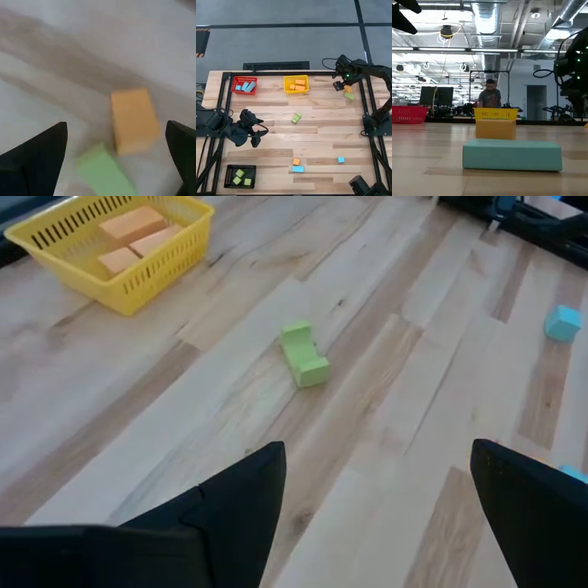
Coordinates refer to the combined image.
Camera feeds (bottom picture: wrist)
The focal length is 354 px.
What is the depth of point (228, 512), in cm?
6.7
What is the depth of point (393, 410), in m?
0.358
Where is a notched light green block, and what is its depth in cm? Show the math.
Pixel: (302, 356)
Endpoints: (293, 324), (316, 384)
Apparent size = sqrt((316 - 293)**2 + (384 - 324)**2) = 64 px
True size ~ 6.4 cm
Distance = focal length * true size / apparent size = 354 * 6.4 / 64 = 35.4 cm
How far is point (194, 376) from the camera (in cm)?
33.7
